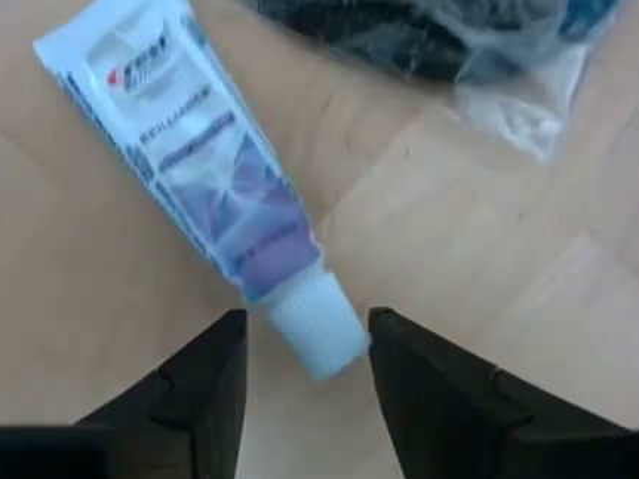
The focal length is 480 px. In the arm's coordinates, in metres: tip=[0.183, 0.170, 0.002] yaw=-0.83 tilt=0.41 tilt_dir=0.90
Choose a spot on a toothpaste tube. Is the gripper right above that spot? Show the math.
Toothpaste tube: pixel (131, 58)
Going straight down, the gripper lands at: (308, 326)
Error right in the image ≈ -0.035 m
Error up in the image ≈ 0.055 m
Image right, in the arm's axes = (cos(yaw), sin(yaw)) = (cos(-0.83), sin(-0.83)) = (0.675, -0.738)
Image up, in the arm's axes = (-sin(yaw), cos(yaw)) = (0.738, 0.675)
Move = error right × image right + error up × image up = -0.035 × (0.675, -0.738) + 0.055 × (0.738, 0.675) = (0.017, 0.063) m
Target = tip + move = (0.183, 0.170) + (0.017, 0.063) = (0.200, 0.233) m
Distance to move = √(0.017² + 0.063²) = 0.065 m
Lined up (within 0.02 m)? 0.065 ≥ 0.02, so no
